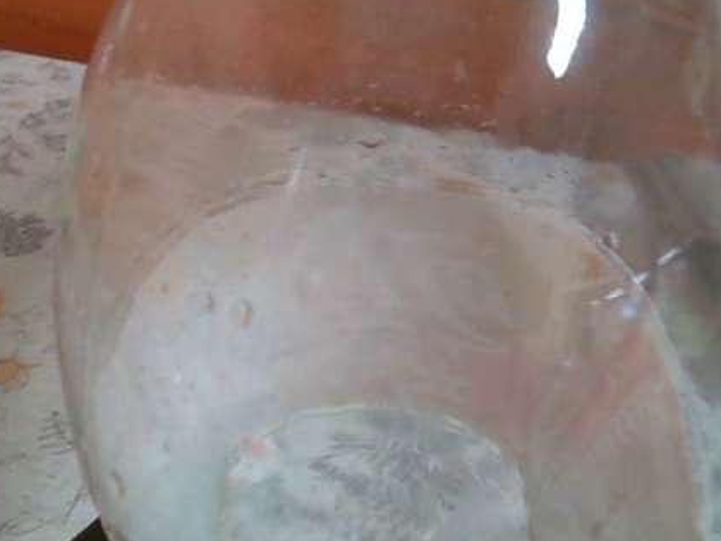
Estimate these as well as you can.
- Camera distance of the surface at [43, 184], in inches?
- Relative to the camera, the surface at [43, 184] sits at a depth of 16.0 in.
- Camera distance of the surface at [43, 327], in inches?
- Relative to the camera, the surface at [43, 327] sits at a depth of 11.8 in.
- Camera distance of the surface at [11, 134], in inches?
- Relative to the camera, the surface at [11, 134] sits at a depth of 18.0 in.
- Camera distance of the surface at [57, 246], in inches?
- Relative to the camera, the surface at [57, 246] sits at a depth of 13.7 in.
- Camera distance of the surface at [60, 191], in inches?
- Relative to the camera, the surface at [60, 191] sits at a depth of 15.2 in.
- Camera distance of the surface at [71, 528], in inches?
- Relative to the camera, the surface at [71, 528] sits at a depth of 8.7 in.
